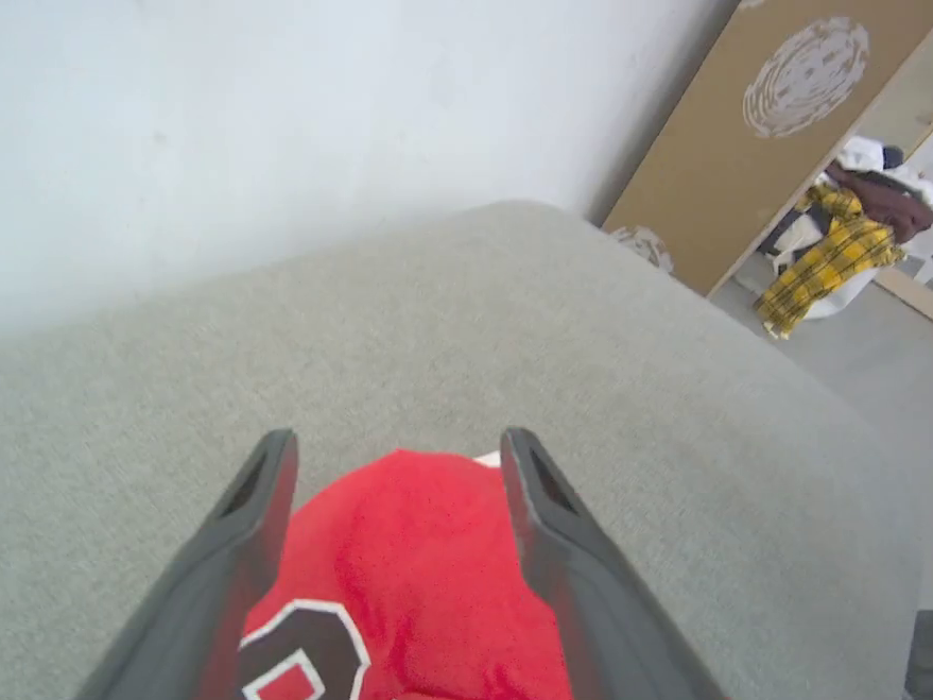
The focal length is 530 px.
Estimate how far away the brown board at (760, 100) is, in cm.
80.3
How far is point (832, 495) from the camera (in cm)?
36.2
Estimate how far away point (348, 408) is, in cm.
29.4
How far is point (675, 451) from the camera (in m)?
0.338
